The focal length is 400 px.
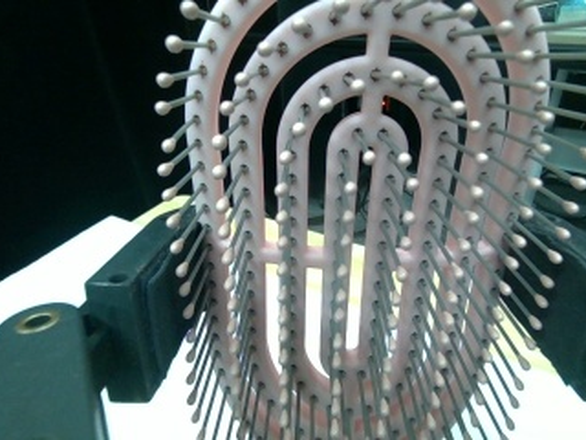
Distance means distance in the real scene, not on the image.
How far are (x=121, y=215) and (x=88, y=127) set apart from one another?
0.978ft

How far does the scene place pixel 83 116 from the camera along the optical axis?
1159 millimetres

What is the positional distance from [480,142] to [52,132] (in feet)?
4.054

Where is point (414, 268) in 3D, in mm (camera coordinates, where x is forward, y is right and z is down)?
(90, 28, 11)

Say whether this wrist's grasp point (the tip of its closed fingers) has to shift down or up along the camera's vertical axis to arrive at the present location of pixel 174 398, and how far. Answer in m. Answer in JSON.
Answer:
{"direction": "down", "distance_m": 0.115}

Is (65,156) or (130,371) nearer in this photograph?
(130,371)

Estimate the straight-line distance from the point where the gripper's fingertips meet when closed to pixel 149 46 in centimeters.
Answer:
135.4

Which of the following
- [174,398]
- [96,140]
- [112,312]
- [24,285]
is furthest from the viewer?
[96,140]

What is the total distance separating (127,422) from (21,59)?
40.97 inches

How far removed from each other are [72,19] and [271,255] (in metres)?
1.244

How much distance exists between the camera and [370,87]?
0.080m

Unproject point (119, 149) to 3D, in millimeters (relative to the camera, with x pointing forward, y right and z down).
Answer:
(1281, -538, -221)

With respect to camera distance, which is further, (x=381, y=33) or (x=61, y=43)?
(x=61, y=43)

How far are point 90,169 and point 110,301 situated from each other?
4.209 feet

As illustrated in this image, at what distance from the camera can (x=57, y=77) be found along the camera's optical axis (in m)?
1.075

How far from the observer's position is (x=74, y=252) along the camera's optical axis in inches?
17.11

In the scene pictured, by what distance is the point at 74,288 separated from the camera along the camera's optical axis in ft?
1.259

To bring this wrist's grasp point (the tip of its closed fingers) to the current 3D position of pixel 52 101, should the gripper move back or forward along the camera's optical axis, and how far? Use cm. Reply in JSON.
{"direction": "forward", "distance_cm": 96.5}

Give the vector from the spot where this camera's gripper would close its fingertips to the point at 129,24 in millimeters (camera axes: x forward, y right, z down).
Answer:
(1085, -495, -580)

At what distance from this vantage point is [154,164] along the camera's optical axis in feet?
4.597

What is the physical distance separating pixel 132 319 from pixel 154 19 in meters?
1.392

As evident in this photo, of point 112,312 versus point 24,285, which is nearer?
point 112,312

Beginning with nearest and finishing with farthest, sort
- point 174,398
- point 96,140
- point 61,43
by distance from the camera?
point 174,398, point 61,43, point 96,140

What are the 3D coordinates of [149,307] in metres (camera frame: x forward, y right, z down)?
(0.071, -0.025, 0.015)

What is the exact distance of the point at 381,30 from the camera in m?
0.076

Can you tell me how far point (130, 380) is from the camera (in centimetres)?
7.3

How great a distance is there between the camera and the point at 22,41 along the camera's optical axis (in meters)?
0.985
